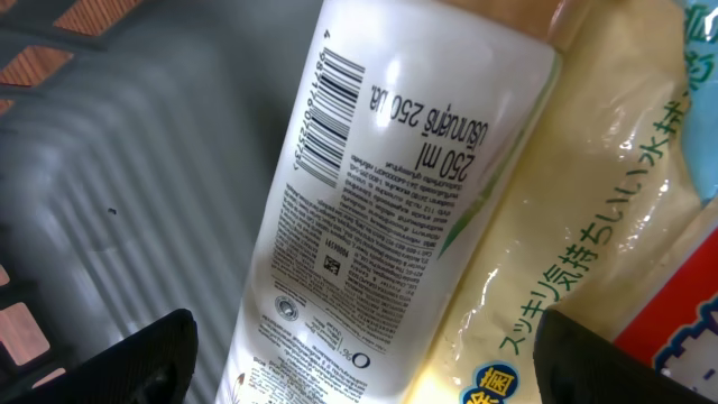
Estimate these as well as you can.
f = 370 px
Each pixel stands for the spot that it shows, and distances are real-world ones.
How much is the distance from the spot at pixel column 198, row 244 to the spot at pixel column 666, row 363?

about 0.154 m

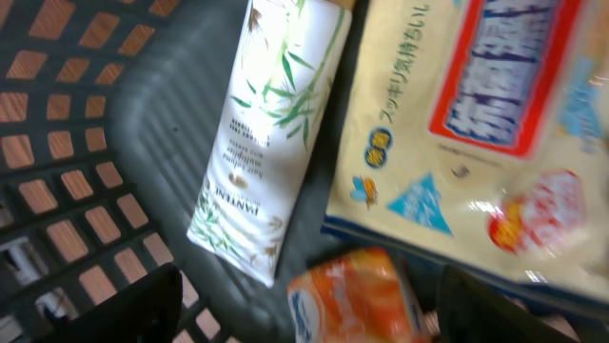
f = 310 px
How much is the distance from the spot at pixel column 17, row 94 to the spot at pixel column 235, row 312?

about 0.208 m

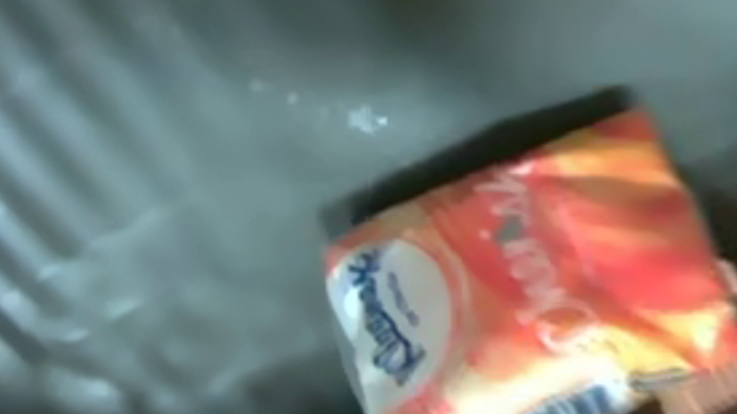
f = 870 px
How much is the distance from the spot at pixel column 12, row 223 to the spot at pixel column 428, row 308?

about 0.094 m

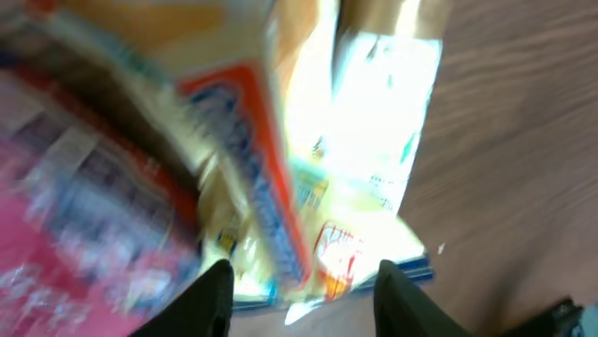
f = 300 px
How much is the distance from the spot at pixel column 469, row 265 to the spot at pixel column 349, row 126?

about 0.235 m

